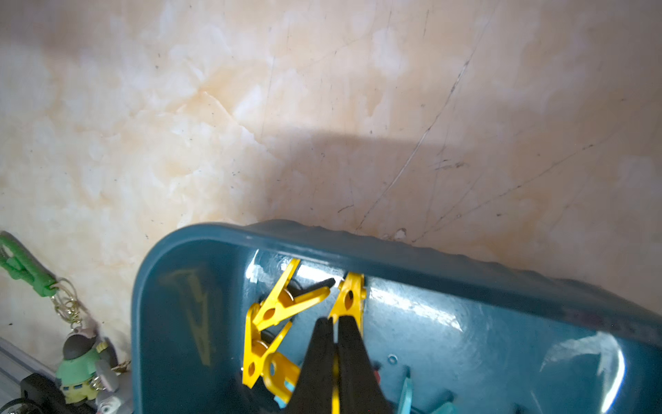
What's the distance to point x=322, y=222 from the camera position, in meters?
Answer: About 0.147 meters.
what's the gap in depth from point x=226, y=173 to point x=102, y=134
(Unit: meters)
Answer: About 0.026 meters.
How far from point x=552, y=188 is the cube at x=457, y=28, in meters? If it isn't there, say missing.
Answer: missing
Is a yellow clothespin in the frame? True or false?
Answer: True.
